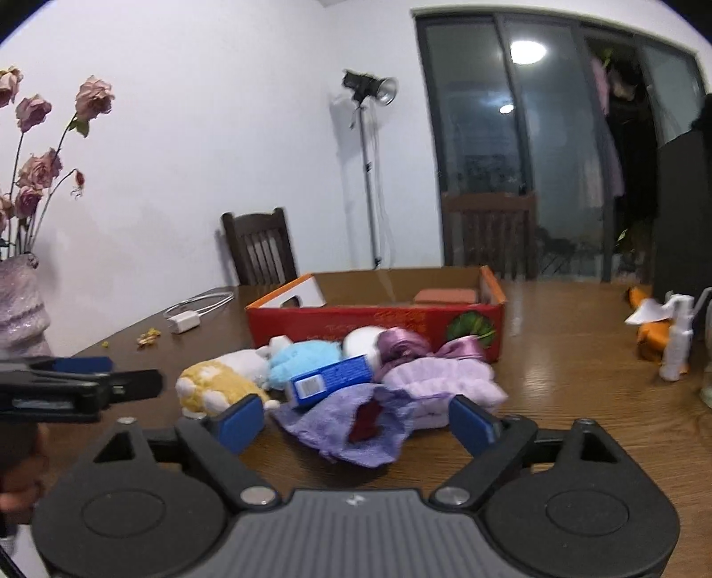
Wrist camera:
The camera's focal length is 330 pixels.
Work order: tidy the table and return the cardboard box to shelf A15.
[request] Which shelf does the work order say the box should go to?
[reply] Shelf A15
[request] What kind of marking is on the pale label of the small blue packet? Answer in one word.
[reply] Barcode
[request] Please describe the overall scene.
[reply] A wooden table in a white-walled room holds a box and a pile of soft items, with a vase of flowers off to the left. Wooden chairs stand around the table, and a lamp on a tall stand is in the background near some glass panels. Parts of a dark gripper are visible in the foreground.
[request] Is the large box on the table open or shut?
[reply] The box is open at the top.
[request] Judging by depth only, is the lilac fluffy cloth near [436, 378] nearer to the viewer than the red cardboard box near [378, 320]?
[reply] yep
